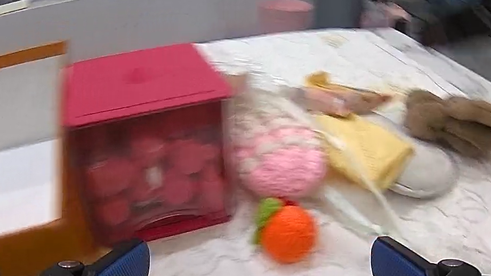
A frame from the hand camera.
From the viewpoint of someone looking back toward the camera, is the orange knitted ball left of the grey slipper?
No.

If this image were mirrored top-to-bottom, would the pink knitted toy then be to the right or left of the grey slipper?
Left.

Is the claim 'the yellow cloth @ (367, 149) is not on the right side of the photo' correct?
No.

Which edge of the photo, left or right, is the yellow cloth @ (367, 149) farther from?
Left.

